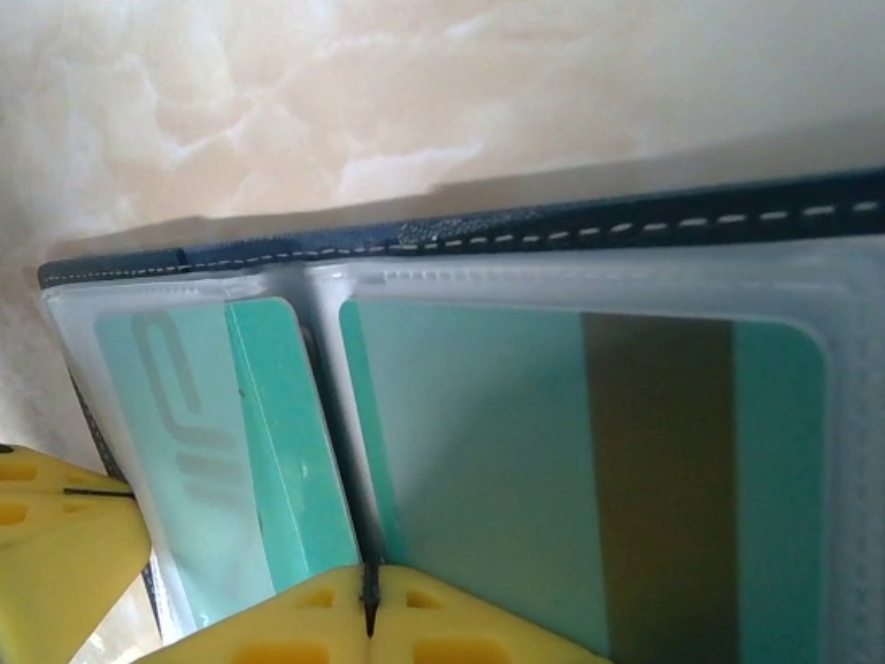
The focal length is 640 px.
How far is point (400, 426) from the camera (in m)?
0.09
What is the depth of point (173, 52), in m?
0.10
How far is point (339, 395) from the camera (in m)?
0.09
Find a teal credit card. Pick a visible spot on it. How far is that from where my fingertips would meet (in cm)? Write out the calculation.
Where the fingertips would meet: at (373, 601), depth ~ 9.3 cm
Teal credit card: at (611, 474), depth ~ 6.6 cm
Ahead = object depth - fingertip depth = 6.6 - 9.3 = -2.7 cm
Right of the fingertips ~ 2.5 cm
Down from the fingertips ~ -2.4 cm
Total distance = sqrt(ahead**2 + right**2 + down**2) = sqrt((-2.7)**2 + 2.5**2 + (-2.4)**2) = 4.4 cm
